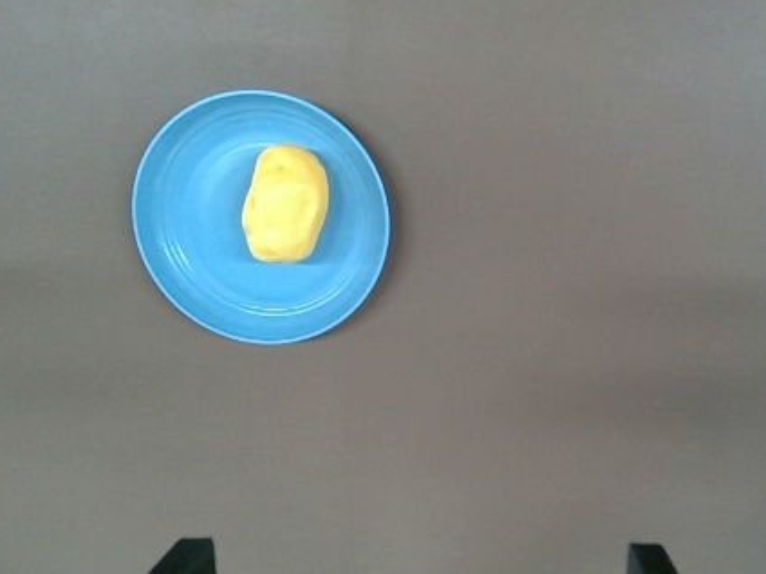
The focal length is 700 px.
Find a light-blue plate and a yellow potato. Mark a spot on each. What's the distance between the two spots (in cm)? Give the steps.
Light-blue plate: at (194, 174), depth ≈ 54.8 cm
Yellow potato: at (286, 201), depth ≈ 50.9 cm
Offset in the image plane ≈ 8.8 cm
Depth offset = 54.8 - 50.9 = 3.9 cm
Straight-line distance = √(offset in the image plane² + depth offset²) = √(8.8² + 3.9²) = 9.6 cm
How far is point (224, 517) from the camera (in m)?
0.632
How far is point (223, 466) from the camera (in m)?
0.619
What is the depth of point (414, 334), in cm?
59.1
